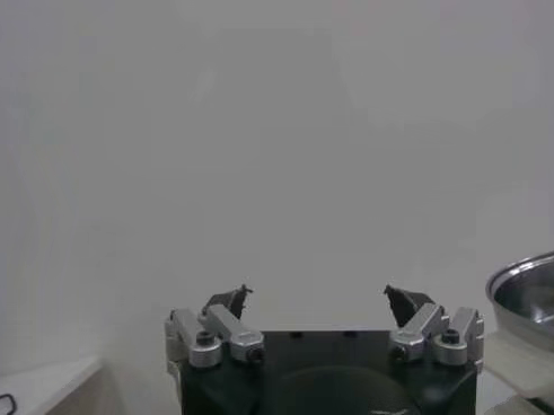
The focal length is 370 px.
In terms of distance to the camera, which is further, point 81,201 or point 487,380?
point 81,201

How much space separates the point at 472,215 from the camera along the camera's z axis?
0.603m

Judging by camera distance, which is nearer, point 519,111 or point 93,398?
point 519,111

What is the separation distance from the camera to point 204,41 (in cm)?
61.2

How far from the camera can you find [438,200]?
605 millimetres

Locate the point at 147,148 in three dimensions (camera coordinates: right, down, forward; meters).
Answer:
(-0.217, -0.099, 0.635)

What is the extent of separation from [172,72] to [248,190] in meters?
0.230

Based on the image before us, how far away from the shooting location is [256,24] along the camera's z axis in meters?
0.603

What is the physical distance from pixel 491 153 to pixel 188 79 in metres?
0.513

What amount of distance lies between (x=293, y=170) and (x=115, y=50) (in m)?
0.355

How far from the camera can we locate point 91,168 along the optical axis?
0.646 meters

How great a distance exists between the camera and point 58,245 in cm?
66.4

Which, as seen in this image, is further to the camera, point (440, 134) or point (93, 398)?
point (93, 398)

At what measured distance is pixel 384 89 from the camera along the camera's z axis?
0.596 meters

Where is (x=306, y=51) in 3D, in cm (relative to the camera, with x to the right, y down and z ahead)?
(4.8, -25.3, 60.1)

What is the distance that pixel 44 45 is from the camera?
0.635m

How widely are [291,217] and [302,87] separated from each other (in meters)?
0.214

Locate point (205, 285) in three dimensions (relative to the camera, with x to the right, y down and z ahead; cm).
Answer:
(-12.2, 13.5, 64.9)

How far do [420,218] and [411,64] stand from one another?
0.824 ft

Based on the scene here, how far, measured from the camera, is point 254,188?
2.057 feet

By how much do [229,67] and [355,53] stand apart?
207mm
